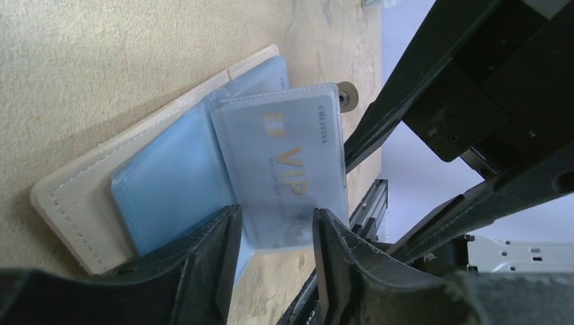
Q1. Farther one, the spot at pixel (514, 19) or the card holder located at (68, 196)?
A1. spot at pixel (514, 19)

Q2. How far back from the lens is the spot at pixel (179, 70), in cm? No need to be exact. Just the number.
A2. 12

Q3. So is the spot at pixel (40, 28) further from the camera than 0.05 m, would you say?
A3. Yes

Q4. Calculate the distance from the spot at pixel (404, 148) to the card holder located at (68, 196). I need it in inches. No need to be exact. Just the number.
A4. 26

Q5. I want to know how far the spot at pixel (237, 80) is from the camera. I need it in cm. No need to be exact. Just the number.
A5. 15

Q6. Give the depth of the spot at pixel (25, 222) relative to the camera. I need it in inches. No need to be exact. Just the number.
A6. 3

